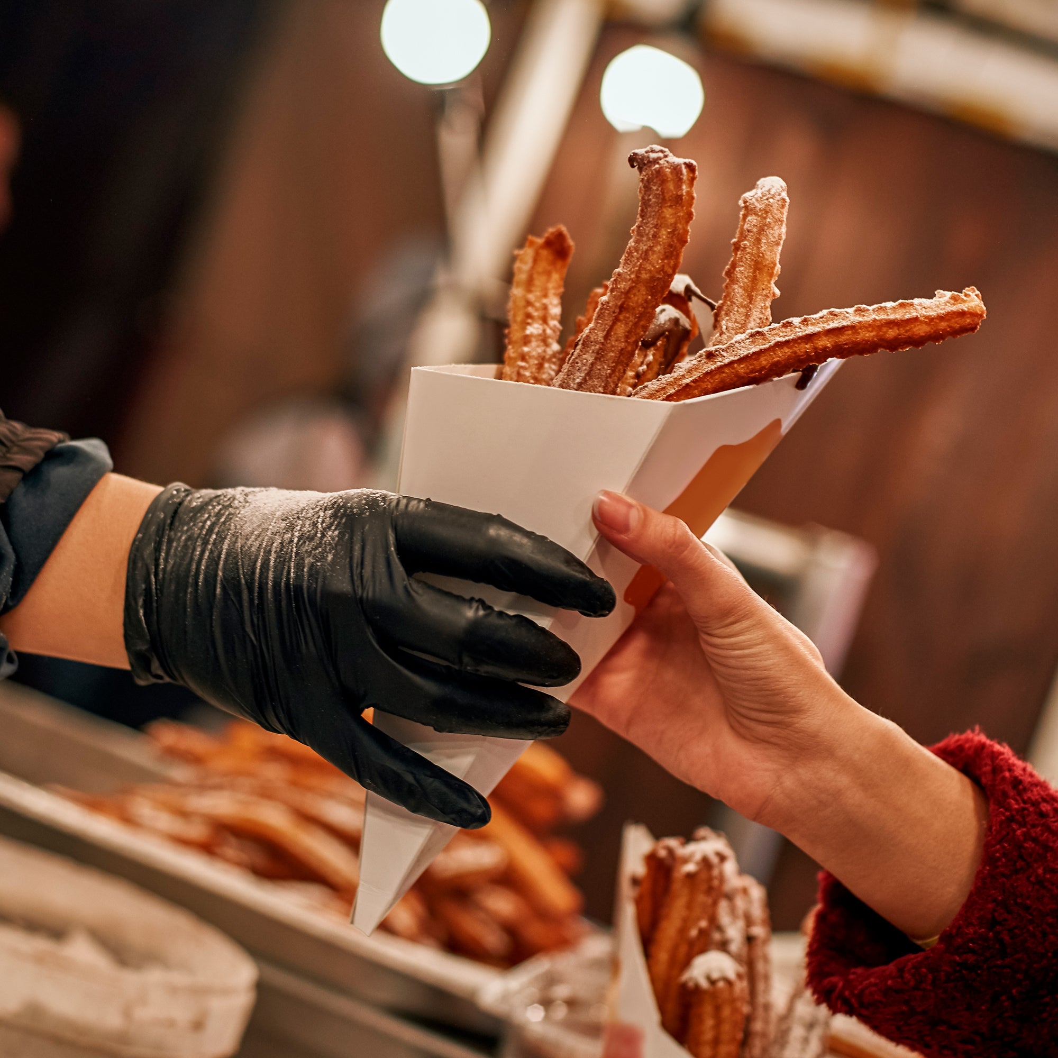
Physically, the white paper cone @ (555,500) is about 21 cm in length.
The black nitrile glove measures 10 cm across.
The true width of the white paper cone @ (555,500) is 10 cm.
